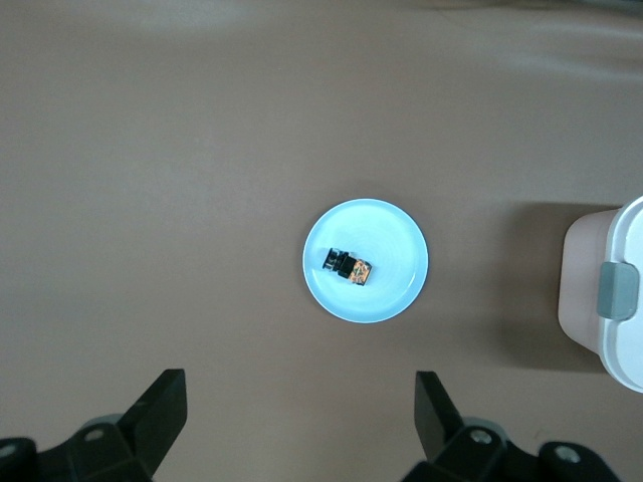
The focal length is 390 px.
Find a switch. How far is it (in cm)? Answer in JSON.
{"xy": [349, 265], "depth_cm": 56.6}
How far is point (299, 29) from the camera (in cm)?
58.1
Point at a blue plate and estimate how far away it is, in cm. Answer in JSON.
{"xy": [392, 242], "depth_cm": 59.1}
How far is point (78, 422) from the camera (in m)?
0.62
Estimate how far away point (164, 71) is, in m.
0.59
